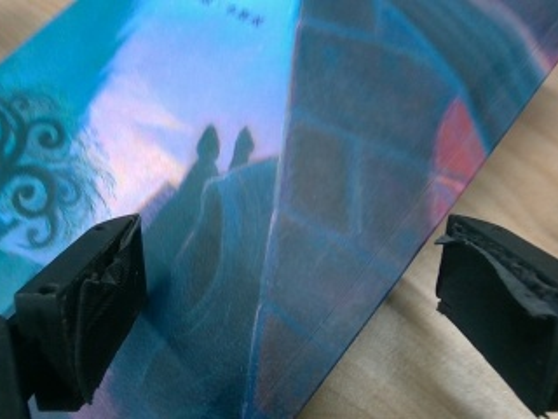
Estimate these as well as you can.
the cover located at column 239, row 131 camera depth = 10.9 cm
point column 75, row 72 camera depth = 13.0 cm
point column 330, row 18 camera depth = 13.3 cm
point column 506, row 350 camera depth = 7.2 cm
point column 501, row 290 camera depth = 7.2 cm
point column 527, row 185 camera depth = 14.1 cm
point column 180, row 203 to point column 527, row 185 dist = 12.4 cm
